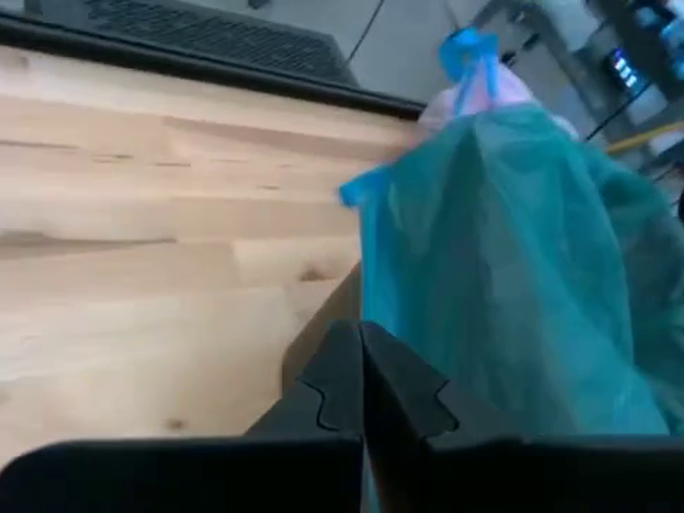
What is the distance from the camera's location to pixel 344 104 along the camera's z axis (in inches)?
23.06

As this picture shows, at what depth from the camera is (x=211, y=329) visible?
353 millimetres

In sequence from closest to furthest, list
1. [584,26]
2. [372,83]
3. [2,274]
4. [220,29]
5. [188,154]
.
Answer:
1. [2,274]
2. [188,154]
3. [220,29]
4. [372,83]
5. [584,26]

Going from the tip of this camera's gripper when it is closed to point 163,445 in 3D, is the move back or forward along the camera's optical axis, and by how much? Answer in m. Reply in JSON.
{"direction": "back", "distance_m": 0.076}

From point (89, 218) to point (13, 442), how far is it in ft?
0.523

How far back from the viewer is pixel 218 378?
0.339 metres

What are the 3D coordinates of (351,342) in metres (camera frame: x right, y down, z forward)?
(0.002, 0.017, 0.088)

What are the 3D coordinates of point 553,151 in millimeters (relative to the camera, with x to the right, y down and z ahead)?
(116, -57, 259)

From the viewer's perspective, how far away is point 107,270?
1.074 ft

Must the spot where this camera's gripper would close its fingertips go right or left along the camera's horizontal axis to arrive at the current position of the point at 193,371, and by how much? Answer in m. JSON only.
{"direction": "left", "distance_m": 0.114}

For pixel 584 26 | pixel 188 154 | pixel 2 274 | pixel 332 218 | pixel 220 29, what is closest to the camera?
pixel 2 274

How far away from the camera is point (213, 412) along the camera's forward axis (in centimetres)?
32.6

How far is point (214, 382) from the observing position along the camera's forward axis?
13.24 inches

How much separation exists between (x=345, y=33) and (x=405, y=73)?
37.6cm

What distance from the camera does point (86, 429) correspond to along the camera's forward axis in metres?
0.275

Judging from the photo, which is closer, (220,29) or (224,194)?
(224,194)

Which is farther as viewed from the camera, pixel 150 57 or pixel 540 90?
pixel 540 90

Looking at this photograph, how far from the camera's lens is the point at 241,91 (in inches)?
19.47

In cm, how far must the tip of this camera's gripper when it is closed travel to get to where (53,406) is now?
25.3

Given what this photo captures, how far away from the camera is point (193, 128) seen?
0.433 meters

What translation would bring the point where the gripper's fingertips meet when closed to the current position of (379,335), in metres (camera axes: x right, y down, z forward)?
(0.003, -0.004, -0.016)

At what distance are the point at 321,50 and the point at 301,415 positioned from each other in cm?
102.9

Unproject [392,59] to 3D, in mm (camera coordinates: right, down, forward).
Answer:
(261, -1031, 2434)

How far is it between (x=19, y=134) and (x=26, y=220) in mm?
75

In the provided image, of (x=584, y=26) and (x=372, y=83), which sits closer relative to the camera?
(x=372, y=83)

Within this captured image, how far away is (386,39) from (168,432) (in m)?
2.565

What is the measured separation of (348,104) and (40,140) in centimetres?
36.0
